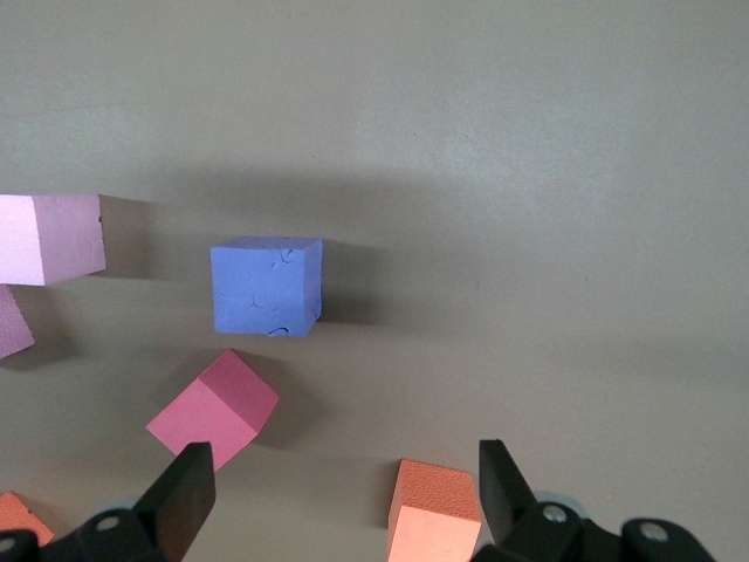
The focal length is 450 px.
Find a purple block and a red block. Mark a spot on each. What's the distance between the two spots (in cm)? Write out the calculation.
Purple block: pixel (267, 287), depth ≈ 29.6 cm
Red block: pixel (215, 410), depth ≈ 31.9 cm
Difference across the image ≈ 9.7 cm
Depth difference = 31.9 - 29.6 = 2.3 cm
Distance = √(difference across the image² + depth difference²) = √(9.7² + 2.3²) = 10.0 cm
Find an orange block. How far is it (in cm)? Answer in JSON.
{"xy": [432, 516], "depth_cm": 32.6}
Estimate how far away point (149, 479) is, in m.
0.404
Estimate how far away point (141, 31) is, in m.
0.321
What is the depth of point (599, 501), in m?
0.381
